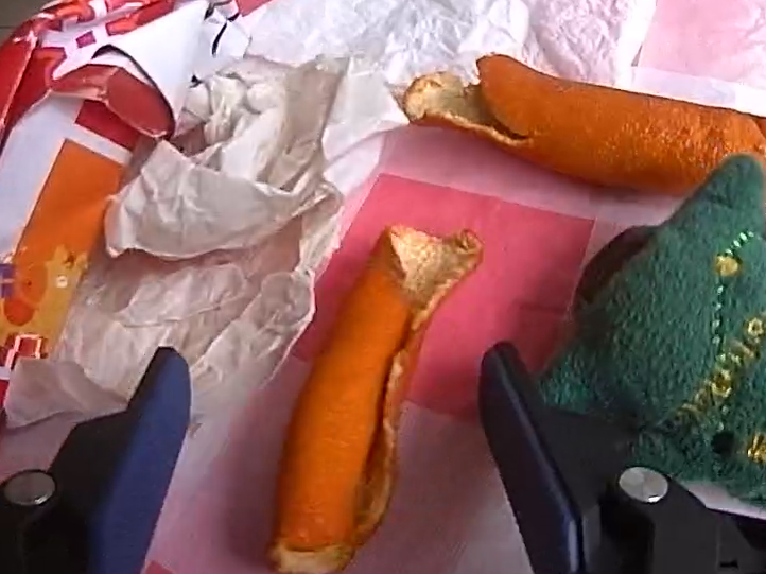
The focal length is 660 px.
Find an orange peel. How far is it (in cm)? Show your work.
Pixel: (354, 403)
Endpoints: (307, 376), (401, 412)
Size in the image = sqrt((401 - 307)**2 + (412 - 376)**2) = 101 px
Physical size ~ 1.8 cm
Depth = focal length * physical size / size in the image = 660 * 1.8 / 101 = 11.8 cm
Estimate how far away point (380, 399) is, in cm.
11.1
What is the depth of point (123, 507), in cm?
7.5
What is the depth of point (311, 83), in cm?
14.9
